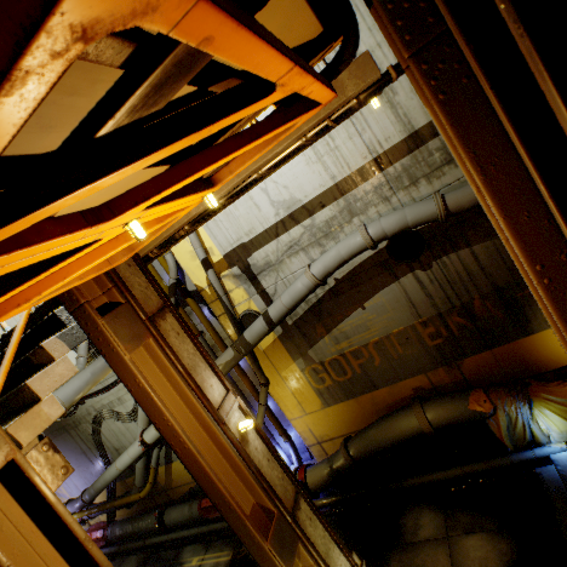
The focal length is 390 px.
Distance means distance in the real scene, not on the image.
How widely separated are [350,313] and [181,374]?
699 cm

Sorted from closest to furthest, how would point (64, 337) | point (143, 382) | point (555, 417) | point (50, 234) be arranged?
point (50, 234), point (143, 382), point (64, 337), point (555, 417)

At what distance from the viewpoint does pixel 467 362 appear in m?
10.3

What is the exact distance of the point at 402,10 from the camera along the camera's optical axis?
7.44 ft

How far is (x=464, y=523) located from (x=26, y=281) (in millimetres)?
9885

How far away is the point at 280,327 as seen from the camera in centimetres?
1123

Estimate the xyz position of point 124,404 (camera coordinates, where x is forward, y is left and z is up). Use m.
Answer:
(13.93, 5.99, -4.53)

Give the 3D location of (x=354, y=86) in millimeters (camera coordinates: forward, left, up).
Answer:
(3566, -615, 1756)

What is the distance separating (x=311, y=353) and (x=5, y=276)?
32.4ft

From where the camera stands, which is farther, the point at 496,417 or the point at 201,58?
the point at 496,417

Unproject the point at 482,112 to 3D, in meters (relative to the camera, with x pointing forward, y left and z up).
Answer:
(2.35, -1.12, 0.97)

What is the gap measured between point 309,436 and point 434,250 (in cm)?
683

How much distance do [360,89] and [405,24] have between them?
4.49ft

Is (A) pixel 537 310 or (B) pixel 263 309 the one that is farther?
(B) pixel 263 309

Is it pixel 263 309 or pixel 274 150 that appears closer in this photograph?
pixel 274 150

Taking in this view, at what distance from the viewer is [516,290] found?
9.45 meters

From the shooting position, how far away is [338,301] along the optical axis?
34.6 ft

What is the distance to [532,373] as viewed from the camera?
32.9ft

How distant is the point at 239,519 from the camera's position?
13.3ft

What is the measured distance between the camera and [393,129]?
29.1 feet

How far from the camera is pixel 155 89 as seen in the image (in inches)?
45.5

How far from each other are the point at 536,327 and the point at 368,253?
13.5 feet

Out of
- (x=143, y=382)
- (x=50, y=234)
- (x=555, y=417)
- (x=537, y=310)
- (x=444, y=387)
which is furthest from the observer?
(x=444, y=387)
